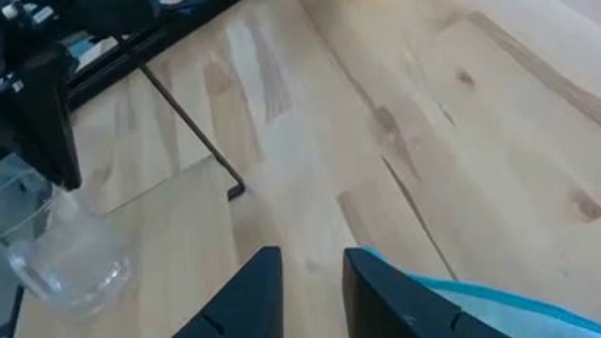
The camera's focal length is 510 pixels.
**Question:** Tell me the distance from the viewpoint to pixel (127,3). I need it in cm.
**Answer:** 26.6 cm or so.

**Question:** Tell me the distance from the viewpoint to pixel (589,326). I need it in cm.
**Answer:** 23.5 cm or so.

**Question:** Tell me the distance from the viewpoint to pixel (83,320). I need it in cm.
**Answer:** 35.8 cm or so.

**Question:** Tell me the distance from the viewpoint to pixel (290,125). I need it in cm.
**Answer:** 46.7 cm or so.

